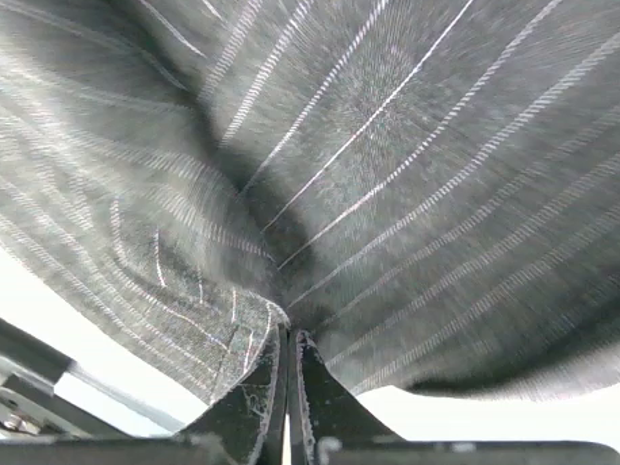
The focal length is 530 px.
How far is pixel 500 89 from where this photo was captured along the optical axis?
11.6 cm

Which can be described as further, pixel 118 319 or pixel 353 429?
pixel 118 319

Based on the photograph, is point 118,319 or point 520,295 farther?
point 118,319

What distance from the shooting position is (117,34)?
0.440ft

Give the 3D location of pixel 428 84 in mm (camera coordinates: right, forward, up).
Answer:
(26, 119, 32)

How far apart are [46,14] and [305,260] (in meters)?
0.090

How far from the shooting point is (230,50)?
13.1cm

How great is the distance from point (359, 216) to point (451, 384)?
0.060m

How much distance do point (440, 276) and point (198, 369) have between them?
9.3 cm

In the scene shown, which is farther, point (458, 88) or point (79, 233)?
point (79, 233)

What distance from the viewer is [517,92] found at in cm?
11.5

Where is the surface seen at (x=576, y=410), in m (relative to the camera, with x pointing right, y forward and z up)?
(0.088, 0.173, -0.059)

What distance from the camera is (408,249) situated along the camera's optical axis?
14.2 centimetres

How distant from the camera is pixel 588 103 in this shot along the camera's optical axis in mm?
112

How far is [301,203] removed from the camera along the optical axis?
14.7 cm

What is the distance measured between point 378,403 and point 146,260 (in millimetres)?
100

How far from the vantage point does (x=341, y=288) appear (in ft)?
0.503

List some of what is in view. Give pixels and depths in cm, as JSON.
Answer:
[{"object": "pinstriped cloth", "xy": [432, 120], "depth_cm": 12.4}]
